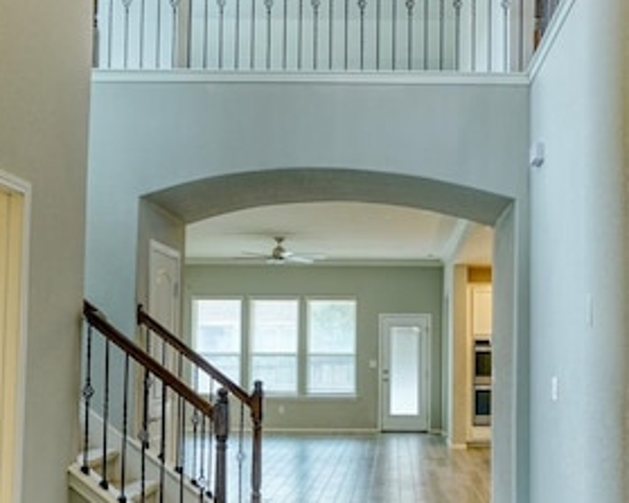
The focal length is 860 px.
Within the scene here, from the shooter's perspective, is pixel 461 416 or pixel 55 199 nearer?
pixel 55 199

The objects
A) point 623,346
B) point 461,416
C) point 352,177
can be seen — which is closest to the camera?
point 623,346

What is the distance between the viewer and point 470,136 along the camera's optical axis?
535 centimetres

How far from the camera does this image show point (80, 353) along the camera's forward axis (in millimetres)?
4200

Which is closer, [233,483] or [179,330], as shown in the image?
[179,330]

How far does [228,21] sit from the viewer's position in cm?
998

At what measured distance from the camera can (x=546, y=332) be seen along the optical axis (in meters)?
4.56

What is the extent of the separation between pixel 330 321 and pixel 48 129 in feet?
33.8

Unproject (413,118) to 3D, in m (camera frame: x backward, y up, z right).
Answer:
(-5.40, 0.81, 0.61)

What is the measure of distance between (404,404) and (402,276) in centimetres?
208

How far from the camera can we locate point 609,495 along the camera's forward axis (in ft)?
10.3

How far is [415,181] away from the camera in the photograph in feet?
17.9

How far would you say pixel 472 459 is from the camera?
10.7 metres

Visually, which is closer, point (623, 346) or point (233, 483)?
point (623, 346)

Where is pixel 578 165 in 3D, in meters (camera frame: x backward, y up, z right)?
(-3.87, 0.37, 1.16)

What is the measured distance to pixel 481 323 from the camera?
496 inches

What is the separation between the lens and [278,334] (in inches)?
549

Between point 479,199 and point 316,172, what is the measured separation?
41.0 inches

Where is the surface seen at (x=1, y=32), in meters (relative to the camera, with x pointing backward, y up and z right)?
(-3.38, 0.84, -1.21)

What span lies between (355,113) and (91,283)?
6.37 feet

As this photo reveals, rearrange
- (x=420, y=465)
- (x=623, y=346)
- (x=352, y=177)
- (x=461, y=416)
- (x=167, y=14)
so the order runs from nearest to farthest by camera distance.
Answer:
(x=623, y=346)
(x=352, y=177)
(x=167, y=14)
(x=420, y=465)
(x=461, y=416)

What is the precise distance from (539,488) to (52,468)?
8.44 ft

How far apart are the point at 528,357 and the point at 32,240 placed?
2900mm
